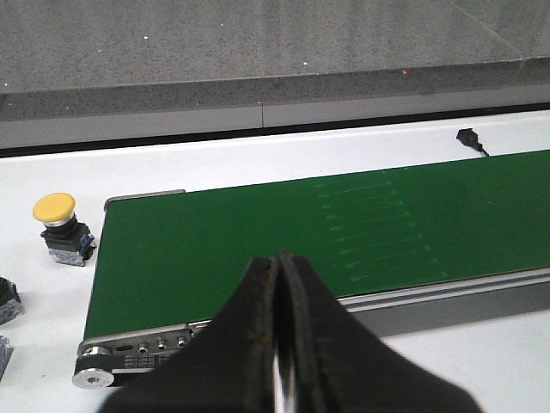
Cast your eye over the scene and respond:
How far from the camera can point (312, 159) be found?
58.4 cm

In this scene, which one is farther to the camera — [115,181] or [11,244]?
[115,181]

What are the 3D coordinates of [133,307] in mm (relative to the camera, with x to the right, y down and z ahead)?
(-112, 94, 334)

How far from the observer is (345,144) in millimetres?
611

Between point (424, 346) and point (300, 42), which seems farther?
point (300, 42)

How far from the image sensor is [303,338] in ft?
0.252

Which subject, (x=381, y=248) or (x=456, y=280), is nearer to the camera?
(x=456, y=280)

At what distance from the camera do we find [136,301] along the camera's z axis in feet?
1.107

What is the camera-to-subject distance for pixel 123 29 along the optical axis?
0.678m

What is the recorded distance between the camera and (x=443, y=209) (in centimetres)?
41.3

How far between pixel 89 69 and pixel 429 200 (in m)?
0.466

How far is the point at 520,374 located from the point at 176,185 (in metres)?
0.417

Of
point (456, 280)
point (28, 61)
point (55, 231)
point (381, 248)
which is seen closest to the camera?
point (456, 280)

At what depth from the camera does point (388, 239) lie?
385mm

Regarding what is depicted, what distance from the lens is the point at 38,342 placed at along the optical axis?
1.263 ft

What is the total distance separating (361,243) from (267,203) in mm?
100

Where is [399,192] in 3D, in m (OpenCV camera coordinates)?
(0.126, 0.005, 0.431)

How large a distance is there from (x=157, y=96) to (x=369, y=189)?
12.17 inches

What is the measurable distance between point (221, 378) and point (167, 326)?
11.04 inches

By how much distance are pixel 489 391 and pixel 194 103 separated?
0.463 meters

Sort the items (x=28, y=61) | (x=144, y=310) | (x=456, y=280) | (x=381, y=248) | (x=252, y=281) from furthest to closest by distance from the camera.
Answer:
(x=28, y=61), (x=381, y=248), (x=456, y=280), (x=144, y=310), (x=252, y=281)

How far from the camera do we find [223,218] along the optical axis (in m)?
0.406

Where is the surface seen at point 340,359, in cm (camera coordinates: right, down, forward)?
(1.0, 2.8, 6.8)
